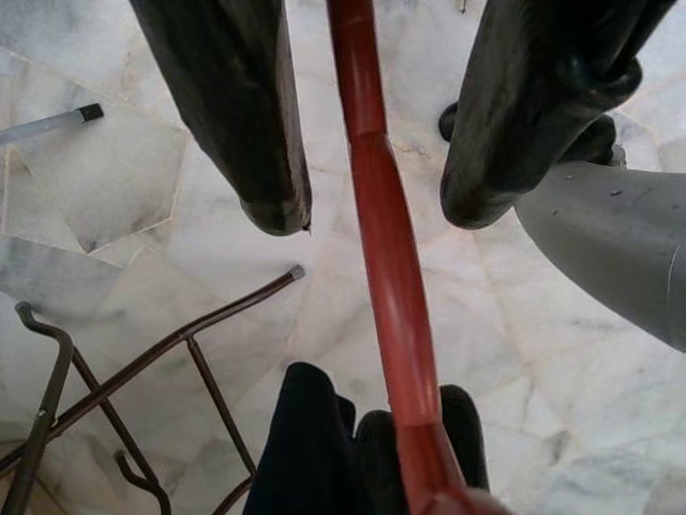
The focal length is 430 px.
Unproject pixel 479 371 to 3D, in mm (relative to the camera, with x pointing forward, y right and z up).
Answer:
(880, 281, -217)

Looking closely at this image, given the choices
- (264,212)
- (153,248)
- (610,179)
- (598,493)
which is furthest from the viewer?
(598,493)

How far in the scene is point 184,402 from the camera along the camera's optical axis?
3.164 feet

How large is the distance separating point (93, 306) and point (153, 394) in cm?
23.9

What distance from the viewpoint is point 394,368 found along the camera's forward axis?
0.275 feet

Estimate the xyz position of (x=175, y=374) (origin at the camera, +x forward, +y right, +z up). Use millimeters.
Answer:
(933, -365, -237)

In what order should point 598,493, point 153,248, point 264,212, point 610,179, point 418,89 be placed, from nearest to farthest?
point 264,212 → point 610,179 → point 418,89 → point 153,248 → point 598,493

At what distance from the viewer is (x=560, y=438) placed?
95.7 centimetres

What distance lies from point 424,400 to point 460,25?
65.6 centimetres

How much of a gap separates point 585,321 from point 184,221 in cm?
77.8

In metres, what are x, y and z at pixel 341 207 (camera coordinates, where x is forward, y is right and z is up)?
(0.739, -0.002, 0.101)

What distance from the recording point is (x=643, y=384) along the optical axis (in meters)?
0.886

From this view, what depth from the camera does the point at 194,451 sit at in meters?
1.031

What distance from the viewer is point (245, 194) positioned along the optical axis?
0.248ft

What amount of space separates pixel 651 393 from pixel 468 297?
471 mm

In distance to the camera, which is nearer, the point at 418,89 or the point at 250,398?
the point at 418,89

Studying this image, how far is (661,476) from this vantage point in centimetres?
99.4

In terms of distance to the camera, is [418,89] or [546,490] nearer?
[418,89]

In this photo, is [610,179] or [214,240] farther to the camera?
[214,240]

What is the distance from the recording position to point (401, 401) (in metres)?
0.086

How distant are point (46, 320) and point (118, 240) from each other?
0.278m

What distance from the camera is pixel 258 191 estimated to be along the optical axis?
0.074 metres

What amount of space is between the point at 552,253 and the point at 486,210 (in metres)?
0.217
